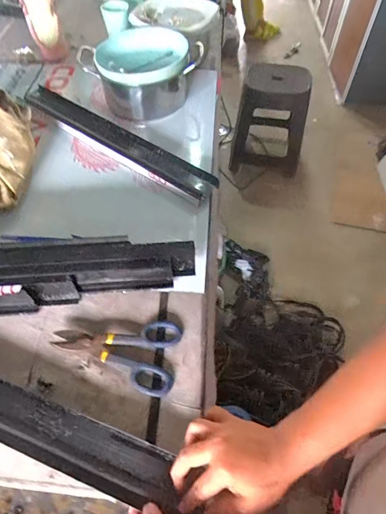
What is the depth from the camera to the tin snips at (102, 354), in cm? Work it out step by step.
Opposite edges: (54, 332), (168, 392)
True size parallel to the image plane ≈ 20.0 cm
Size in pixels = √((168 - 54)² + (392 - 332)²) = 129 px
Focal length ≈ 360 px
Distance from the camera = focal length × true size / size in pixels = 360 × 20.0 / 129 = 55.8 cm
